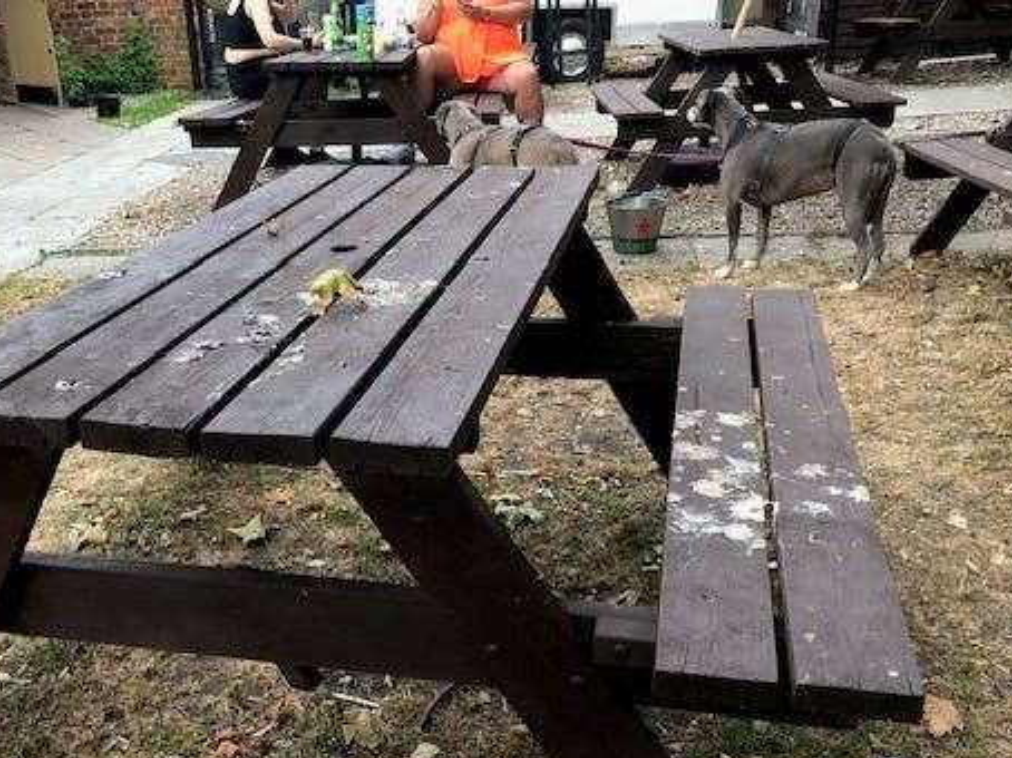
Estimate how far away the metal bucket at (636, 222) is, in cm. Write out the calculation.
Edge pixels: (637, 193), (637, 255)
Actual size ≈ 29.6 cm
Size in pixels = 255 - 193 = 62 px
Focal length ≈ 1130 px
Distance from the camera = focal length × actual size / size in pixels = 1130 × 29.6 / 62 = 539.5 cm
